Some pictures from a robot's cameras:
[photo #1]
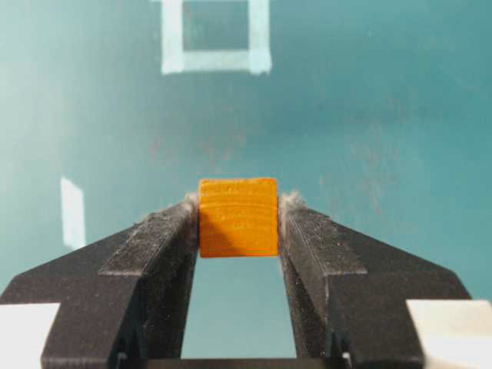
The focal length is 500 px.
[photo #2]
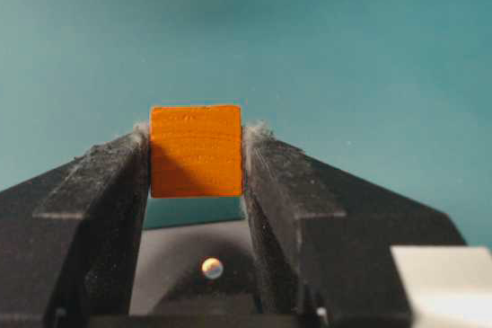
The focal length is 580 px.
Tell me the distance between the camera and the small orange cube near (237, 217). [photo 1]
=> ~13.9 cm.
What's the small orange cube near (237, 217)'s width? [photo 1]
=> ~2.2 cm.
